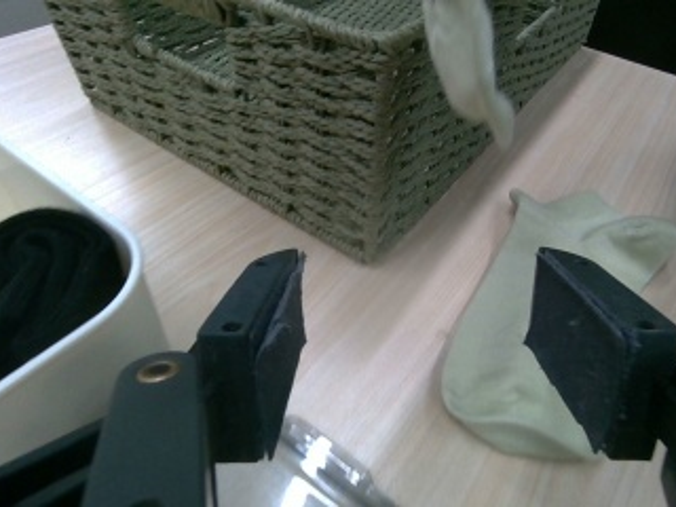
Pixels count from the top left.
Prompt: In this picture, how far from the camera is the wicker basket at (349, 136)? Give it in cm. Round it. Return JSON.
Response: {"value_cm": 20}

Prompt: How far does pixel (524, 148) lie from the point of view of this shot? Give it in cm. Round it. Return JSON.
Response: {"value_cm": 32}

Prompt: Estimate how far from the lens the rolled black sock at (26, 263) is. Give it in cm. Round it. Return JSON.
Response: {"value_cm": 15}

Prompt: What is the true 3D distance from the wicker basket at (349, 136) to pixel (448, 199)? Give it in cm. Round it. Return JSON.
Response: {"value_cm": 11}

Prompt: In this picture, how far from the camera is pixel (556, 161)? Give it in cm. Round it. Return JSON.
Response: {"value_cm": 31}

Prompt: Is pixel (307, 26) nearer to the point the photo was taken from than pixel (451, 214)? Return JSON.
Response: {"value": true}

